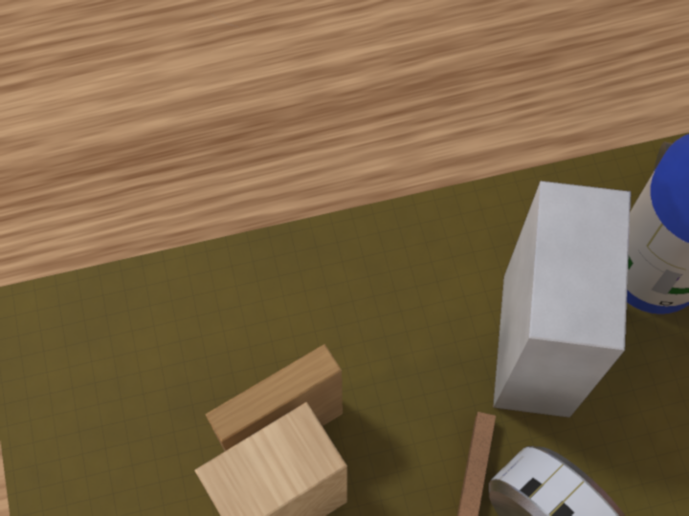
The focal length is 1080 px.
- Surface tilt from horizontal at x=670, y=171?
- 63°
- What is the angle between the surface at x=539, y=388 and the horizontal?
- 90°
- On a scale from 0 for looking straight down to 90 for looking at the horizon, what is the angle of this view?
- 22°
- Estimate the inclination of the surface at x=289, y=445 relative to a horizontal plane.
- 0°
